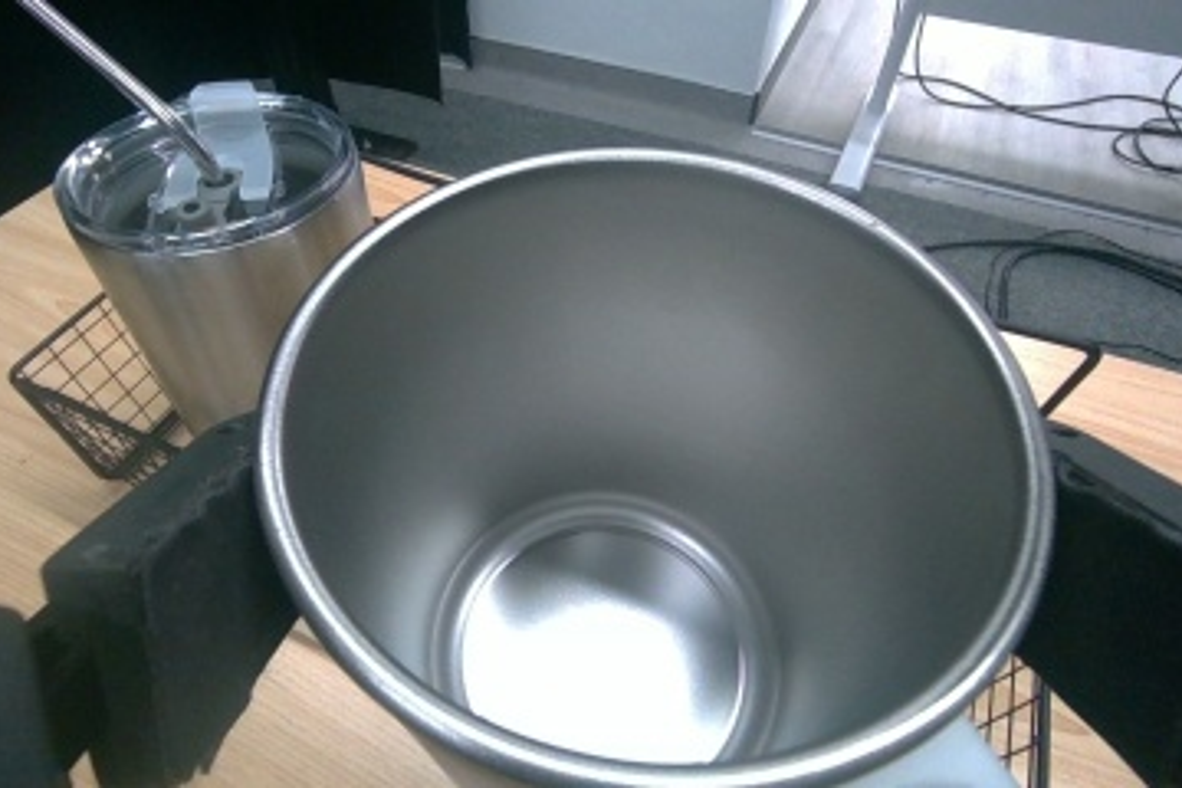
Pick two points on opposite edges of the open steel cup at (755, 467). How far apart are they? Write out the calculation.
Real size ≈ 8.0 cm
Endpoints: (261, 467), (1049, 467)
Size in the image = 1049 − 261 = 788 px
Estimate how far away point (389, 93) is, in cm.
181.5
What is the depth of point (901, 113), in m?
1.75
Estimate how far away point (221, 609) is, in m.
0.07
